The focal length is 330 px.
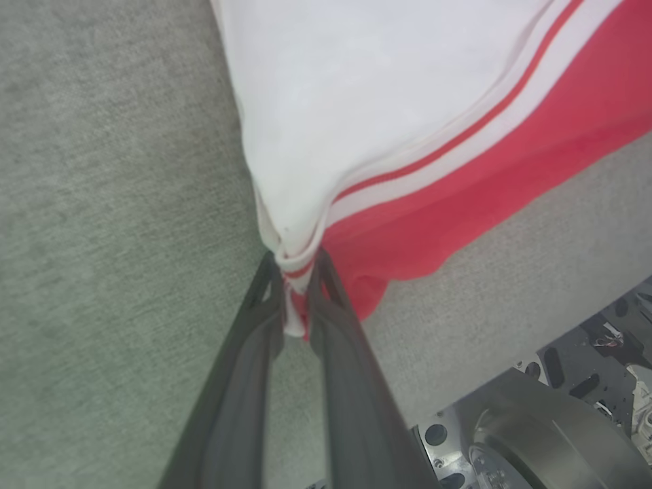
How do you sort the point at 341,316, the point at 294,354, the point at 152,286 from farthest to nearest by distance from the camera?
the point at 294,354 → the point at 152,286 → the point at 341,316

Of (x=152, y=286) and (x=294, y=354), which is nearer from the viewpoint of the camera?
(x=152, y=286)

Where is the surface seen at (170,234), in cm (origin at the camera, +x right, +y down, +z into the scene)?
(-4.6, -0.3, 9.5)

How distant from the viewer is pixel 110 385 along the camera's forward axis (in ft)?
0.33

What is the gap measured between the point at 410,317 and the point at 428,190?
49mm

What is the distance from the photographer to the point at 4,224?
82 mm

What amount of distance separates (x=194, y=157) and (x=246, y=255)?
3.3cm

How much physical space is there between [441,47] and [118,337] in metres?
0.13

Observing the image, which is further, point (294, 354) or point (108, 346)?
point (294, 354)

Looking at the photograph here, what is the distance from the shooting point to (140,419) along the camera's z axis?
105 mm

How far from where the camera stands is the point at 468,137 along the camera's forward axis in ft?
0.34

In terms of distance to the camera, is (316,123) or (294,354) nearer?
(316,123)

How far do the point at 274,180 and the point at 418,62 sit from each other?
5.7 centimetres

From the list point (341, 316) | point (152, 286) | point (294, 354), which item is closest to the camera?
point (341, 316)

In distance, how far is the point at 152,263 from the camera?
9.5cm

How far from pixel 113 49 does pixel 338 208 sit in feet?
0.25

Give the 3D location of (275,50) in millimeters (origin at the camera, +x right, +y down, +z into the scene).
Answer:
(-14, -54, 90)

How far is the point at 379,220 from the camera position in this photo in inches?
4.24

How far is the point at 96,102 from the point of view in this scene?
83 mm

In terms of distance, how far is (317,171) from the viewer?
0.10 meters

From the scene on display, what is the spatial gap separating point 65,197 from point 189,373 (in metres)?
0.07

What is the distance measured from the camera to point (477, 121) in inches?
4.12

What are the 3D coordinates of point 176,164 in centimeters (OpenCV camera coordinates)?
(-4.3, -2.3, 9.2)
